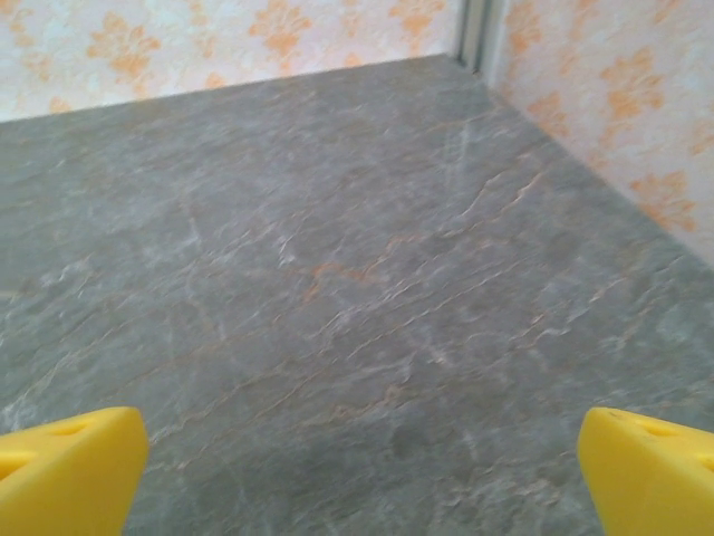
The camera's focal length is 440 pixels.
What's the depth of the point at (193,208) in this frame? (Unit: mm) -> 285 mm.
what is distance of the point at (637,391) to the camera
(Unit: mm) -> 190 mm.
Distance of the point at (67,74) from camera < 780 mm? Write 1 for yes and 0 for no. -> 1
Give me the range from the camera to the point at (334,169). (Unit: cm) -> 31.2 cm.
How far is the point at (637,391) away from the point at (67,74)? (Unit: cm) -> 48.4 cm.
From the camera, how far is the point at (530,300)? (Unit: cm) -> 22.6 cm.
